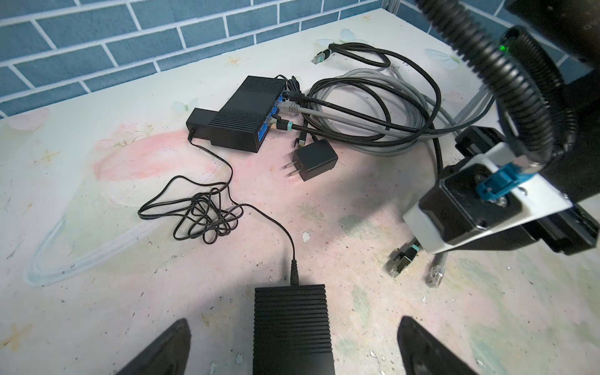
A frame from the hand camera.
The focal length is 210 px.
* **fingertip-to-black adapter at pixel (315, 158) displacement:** Right: 3 cm, up: 2 cm, forward: 21 cm
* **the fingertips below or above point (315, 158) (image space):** Below
